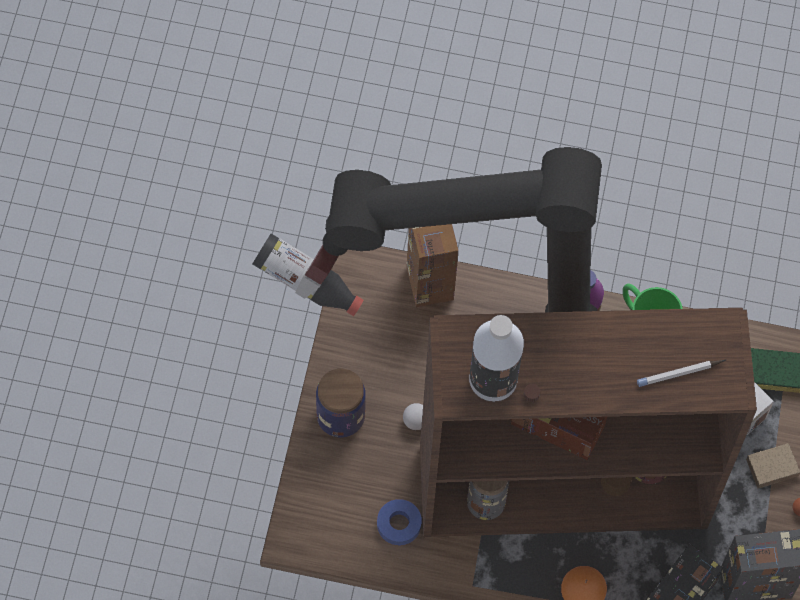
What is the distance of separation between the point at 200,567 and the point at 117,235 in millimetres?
723

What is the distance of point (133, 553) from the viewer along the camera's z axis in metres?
4.790

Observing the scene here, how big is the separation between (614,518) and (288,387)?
1148mm

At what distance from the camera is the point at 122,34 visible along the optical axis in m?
5.245

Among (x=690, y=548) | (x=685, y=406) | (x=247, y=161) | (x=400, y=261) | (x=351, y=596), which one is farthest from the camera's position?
(x=247, y=161)

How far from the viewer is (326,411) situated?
391.5cm

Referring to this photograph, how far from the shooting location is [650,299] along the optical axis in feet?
13.264

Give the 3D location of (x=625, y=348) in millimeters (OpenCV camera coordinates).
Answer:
(316, 68, 3509)

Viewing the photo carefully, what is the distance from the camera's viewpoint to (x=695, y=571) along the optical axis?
384.5cm

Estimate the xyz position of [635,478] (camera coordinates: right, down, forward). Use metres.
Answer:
(0.373, 0.283, 3.972)

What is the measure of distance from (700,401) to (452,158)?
1.747m

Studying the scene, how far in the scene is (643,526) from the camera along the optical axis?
3.940m

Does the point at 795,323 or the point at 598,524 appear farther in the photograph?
the point at 795,323

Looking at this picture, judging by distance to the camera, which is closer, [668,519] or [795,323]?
[668,519]

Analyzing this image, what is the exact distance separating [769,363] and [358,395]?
0.676 meters

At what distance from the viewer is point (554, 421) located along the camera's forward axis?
366.1 centimetres

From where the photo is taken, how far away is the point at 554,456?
146.19 inches
